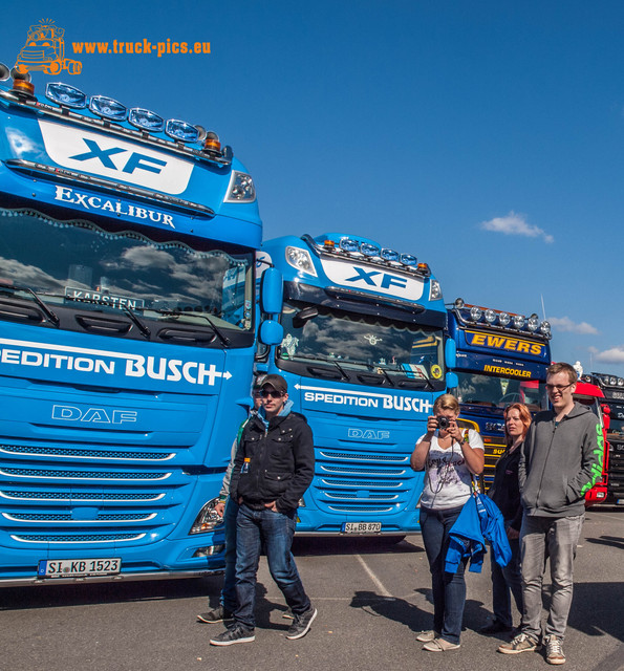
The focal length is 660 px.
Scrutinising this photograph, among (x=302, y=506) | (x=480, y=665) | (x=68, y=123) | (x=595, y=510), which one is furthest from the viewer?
(x=595, y=510)

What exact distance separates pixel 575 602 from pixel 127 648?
397 cm

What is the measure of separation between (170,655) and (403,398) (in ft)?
13.7

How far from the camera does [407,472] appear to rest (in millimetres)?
7645

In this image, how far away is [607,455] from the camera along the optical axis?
13961mm

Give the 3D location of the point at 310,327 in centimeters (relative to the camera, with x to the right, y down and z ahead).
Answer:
(-1, -9, 745)

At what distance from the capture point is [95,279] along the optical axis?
5164mm

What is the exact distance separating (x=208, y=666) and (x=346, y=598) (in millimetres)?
2008

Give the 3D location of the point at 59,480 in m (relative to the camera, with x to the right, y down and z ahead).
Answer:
(-1.82, 1.05, 4.75)

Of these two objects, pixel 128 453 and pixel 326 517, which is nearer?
pixel 128 453

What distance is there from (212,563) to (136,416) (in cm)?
137

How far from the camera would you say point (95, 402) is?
4871 millimetres

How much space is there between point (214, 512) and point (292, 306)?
278cm

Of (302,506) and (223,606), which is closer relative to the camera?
(223,606)

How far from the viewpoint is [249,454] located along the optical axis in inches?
183

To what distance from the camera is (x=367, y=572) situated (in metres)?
6.97

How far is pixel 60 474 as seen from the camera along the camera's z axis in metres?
4.76

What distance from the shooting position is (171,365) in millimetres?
5207

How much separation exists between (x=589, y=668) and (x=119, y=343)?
156 inches

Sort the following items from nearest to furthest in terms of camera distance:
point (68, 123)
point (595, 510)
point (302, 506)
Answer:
point (68, 123) → point (302, 506) → point (595, 510)

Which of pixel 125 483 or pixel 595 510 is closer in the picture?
pixel 125 483

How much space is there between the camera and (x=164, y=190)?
5605 mm

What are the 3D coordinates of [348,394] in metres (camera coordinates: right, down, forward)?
(0.41, 0.66, 7.30)
